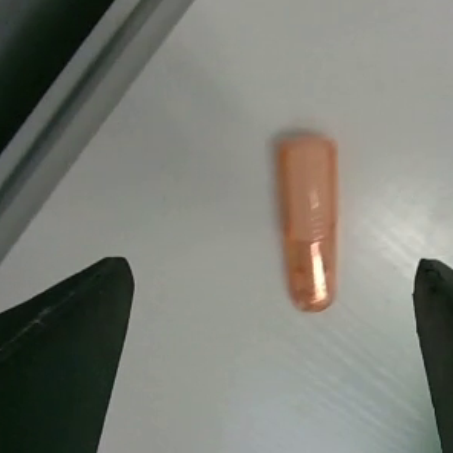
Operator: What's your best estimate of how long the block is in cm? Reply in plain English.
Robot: Probably 8.9cm.
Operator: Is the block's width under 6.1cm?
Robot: yes
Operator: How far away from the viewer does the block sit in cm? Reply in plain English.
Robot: Roughly 28.7cm from the viewpoint.
